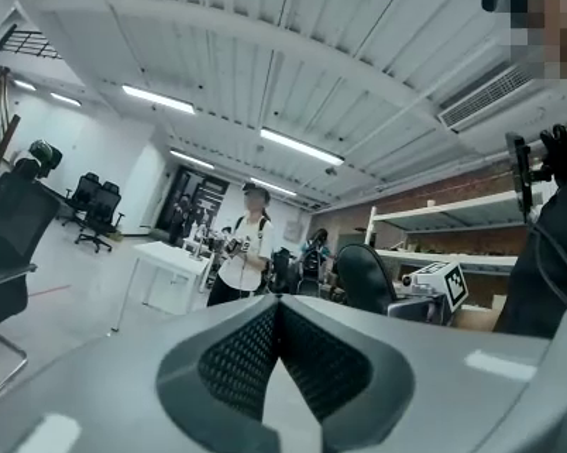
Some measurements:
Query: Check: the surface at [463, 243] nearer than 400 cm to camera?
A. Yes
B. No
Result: A
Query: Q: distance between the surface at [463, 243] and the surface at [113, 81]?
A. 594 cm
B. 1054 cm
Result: A
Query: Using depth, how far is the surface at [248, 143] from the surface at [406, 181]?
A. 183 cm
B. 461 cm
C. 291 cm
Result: C
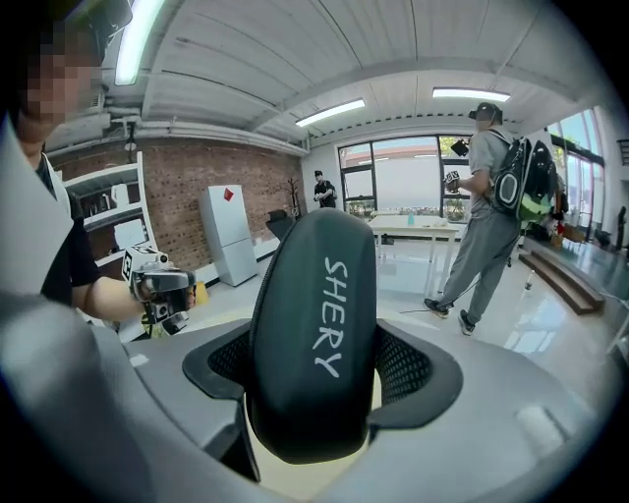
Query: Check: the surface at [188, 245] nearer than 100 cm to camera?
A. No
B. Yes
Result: A
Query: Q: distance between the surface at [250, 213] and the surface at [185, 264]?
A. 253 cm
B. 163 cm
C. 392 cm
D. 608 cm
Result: B
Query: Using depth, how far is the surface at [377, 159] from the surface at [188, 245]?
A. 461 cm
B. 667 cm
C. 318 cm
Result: A
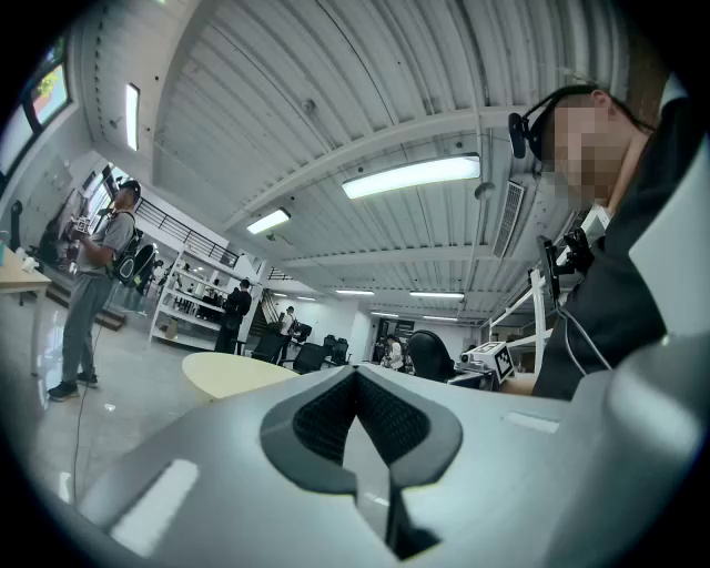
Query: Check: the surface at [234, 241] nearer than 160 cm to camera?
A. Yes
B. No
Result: B
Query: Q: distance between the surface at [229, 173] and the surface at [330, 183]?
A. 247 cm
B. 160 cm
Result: B
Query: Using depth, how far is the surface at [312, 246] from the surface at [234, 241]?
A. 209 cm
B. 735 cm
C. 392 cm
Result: A
